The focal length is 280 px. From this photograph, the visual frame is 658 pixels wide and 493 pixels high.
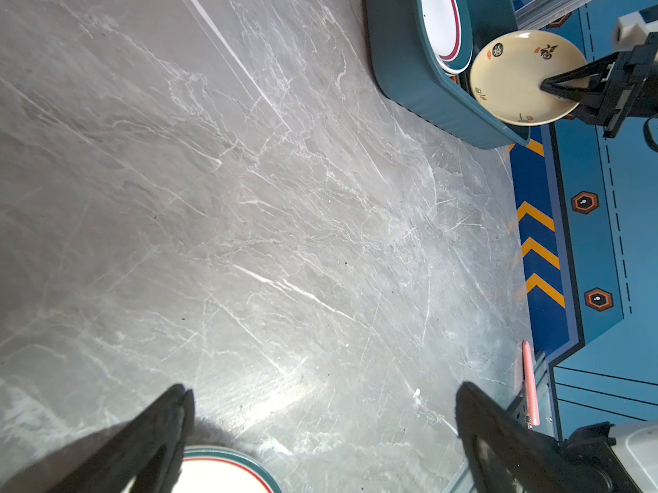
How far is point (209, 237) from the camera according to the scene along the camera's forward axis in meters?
0.178

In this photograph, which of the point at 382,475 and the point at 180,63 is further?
the point at 382,475

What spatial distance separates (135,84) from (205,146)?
0.153 feet

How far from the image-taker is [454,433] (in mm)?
363

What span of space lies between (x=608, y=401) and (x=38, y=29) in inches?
38.10

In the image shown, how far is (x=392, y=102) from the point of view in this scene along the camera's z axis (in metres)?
0.333

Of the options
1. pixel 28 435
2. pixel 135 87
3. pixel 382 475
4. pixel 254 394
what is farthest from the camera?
pixel 382 475

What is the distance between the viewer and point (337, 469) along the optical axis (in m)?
0.233

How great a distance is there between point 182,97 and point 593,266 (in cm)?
80.4

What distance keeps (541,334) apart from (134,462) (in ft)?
2.784

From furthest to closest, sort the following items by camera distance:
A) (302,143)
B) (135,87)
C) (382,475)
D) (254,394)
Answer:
1. (382,475)
2. (302,143)
3. (254,394)
4. (135,87)

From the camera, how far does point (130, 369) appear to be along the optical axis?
146 mm

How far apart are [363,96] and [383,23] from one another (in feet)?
0.218

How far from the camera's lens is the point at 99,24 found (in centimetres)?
14.7

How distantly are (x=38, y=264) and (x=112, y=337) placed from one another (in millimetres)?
46

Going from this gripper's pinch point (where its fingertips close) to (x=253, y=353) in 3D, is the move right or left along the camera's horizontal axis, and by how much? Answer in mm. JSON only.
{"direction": "left", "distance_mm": 50}

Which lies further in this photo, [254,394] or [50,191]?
[254,394]

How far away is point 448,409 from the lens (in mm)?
358

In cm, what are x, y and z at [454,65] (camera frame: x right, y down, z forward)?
(16.1, -21.8, 35.5)

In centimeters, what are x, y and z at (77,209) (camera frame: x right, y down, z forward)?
(-12.6, -1.8, 13.6)

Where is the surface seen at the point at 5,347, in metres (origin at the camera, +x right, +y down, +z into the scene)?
(-0.140, 0.041, 0.117)

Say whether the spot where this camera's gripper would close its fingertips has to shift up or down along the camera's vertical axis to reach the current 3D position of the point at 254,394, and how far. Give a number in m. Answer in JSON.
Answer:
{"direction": "down", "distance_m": 0.046}

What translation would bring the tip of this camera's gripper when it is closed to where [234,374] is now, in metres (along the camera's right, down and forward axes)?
(-0.060, 0.029, 0.087)

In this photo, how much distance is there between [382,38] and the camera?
0.283 m

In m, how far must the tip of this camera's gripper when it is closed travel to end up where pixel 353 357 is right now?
0.168

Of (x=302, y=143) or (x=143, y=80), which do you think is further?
(x=302, y=143)

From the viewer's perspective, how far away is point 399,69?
0.914 ft
